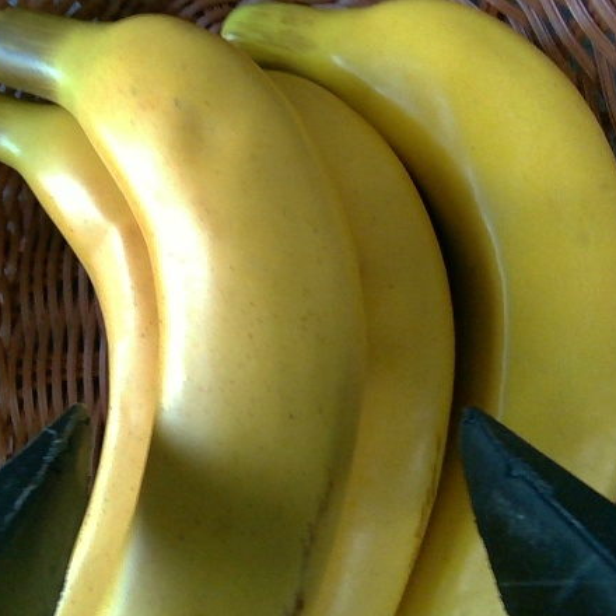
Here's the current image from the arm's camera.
how much further forward from the gripper tips to the banana at x=504, y=151 Answer: Estimated 3.8 cm.
Is the banana at x=504, y=151 on the gripper's line, within 4.3 cm? (yes/no) Answer: No
